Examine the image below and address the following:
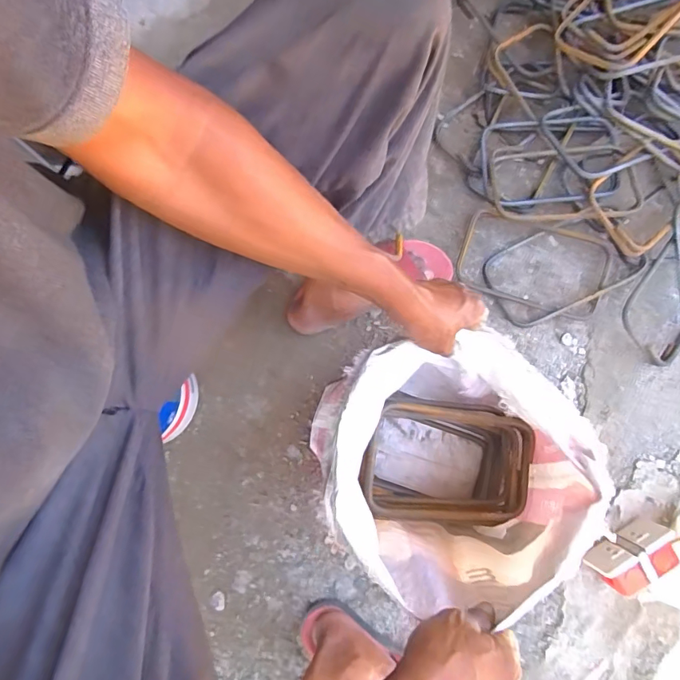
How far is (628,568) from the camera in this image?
25.40 inches

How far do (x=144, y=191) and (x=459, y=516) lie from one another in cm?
53.6

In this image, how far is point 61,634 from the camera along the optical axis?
0.977 ft

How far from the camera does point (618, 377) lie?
0.782m

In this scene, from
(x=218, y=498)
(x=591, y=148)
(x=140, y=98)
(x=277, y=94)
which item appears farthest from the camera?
(x=591, y=148)

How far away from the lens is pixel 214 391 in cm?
73.2

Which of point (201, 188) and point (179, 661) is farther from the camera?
point (179, 661)

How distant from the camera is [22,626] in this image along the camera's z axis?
0.300 metres

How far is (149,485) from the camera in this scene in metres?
0.371

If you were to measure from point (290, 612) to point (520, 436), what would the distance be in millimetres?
445

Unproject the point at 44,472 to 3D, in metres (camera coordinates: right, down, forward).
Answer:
(-0.190, 0.085, 0.289)

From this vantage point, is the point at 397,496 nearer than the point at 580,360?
Yes

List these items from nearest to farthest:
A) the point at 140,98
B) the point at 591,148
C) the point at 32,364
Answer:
the point at 140,98
the point at 32,364
the point at 591,148

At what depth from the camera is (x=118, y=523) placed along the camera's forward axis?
34.2cm

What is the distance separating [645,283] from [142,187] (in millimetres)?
833

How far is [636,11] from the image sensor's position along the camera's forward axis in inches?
31.56

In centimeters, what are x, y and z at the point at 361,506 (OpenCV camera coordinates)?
(2.1, 16.0, 43.2)

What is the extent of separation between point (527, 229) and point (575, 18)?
0.413m

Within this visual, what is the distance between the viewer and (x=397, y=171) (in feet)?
1.381

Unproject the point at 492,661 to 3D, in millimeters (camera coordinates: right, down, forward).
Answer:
(112, 236, 330)

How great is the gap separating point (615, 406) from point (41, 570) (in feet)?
2.700

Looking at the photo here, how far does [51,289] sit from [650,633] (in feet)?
2.946

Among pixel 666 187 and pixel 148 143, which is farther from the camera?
pixel 666 187
